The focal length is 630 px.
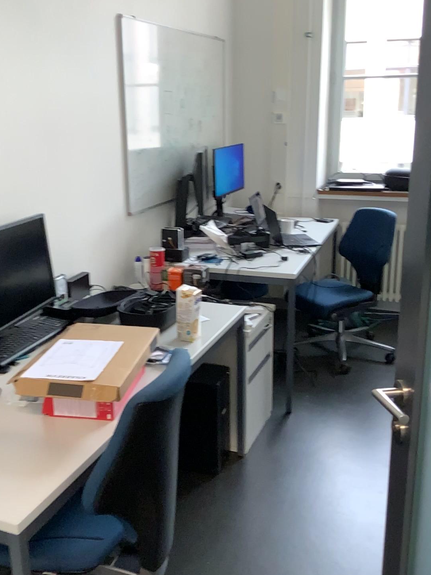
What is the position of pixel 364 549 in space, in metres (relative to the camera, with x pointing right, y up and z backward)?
(0.54, -0.95, -2.37)

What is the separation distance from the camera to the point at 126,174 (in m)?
3.29

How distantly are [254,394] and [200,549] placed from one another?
86cm

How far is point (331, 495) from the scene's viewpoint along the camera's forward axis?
8.82 feet

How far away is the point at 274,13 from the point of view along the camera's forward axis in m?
4.49

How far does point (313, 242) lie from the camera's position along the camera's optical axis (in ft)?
13.1

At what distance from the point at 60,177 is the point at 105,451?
4.80ft

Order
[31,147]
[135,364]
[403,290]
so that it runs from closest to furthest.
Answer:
[403,290]
[135,364]
[31,147]

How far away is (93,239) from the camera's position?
3.08 metres

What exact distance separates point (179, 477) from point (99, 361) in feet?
3.63

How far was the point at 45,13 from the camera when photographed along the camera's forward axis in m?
2.52

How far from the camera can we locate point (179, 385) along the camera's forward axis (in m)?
1.64

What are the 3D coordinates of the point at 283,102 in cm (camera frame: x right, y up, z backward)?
(50, 136, -462)

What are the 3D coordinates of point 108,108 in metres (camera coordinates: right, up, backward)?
(-0.53, 0.88, -3.07)

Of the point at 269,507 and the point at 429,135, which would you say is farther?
the point at 269,507

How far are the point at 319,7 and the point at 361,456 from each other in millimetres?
3173

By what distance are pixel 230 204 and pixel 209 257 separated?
108 centimetres

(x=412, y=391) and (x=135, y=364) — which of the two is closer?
(x=412, y=391)

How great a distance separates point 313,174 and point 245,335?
90.9 inches

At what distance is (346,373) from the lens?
390 cm

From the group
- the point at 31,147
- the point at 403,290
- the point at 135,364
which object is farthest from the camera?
the point at 31,147

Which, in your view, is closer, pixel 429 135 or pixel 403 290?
pixel 429 135

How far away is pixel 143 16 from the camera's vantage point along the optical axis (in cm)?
329
